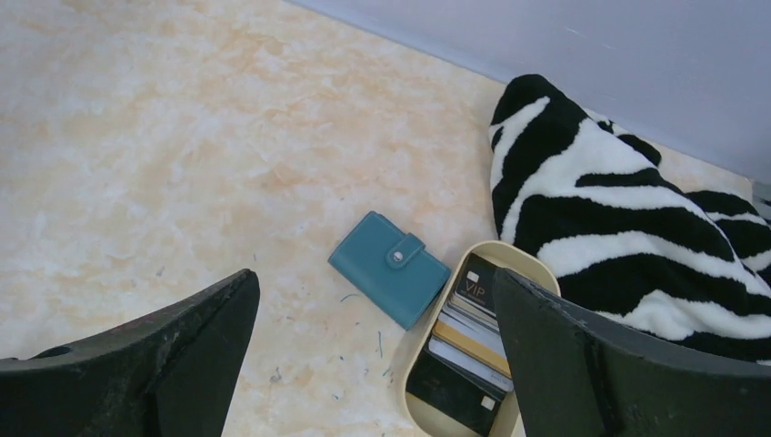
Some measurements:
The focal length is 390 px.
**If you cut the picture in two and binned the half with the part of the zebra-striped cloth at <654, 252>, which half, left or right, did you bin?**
Right.

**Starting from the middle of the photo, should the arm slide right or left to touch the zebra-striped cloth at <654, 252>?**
Right.

